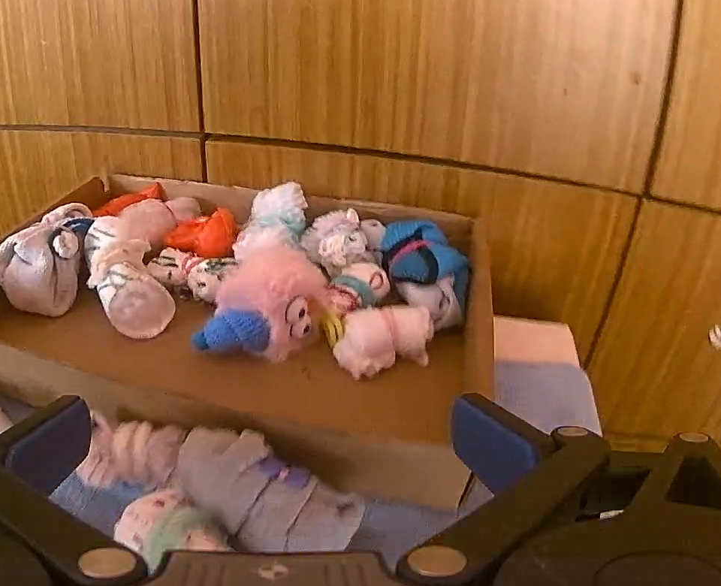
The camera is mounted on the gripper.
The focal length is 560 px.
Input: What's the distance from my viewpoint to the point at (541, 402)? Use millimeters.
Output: 271mm
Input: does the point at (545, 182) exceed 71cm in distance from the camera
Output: no
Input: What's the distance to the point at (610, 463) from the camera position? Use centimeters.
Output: 8.5cm
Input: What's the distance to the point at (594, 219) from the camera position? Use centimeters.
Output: 36.9cm
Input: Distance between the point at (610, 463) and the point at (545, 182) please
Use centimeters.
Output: 30.7cm
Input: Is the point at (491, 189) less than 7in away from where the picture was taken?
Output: no
